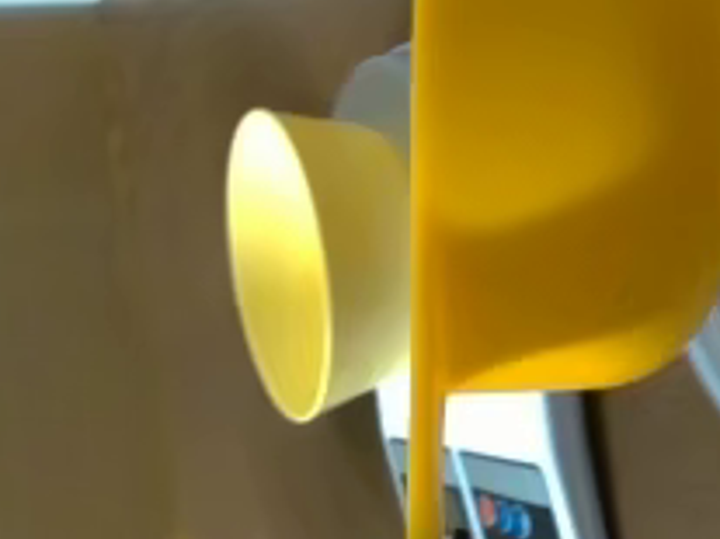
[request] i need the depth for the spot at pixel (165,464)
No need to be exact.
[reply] About 1.19m
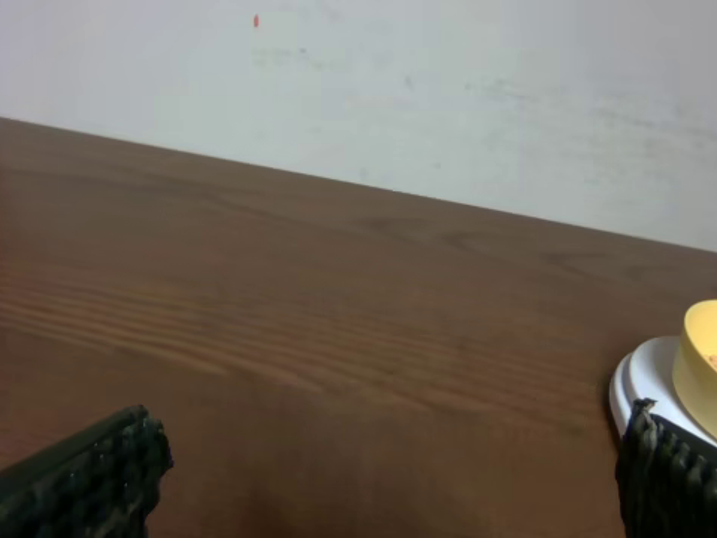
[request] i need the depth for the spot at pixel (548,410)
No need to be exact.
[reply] About 0.33m
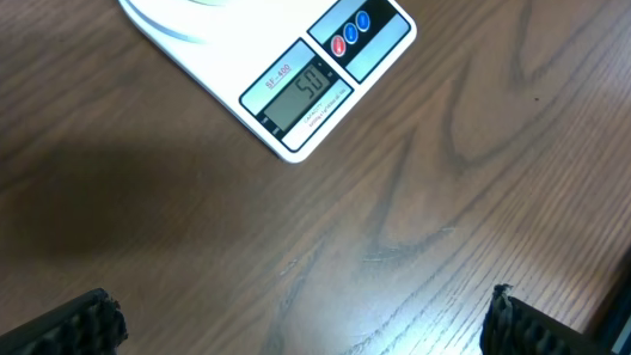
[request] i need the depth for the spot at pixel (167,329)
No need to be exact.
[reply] About 0.25m
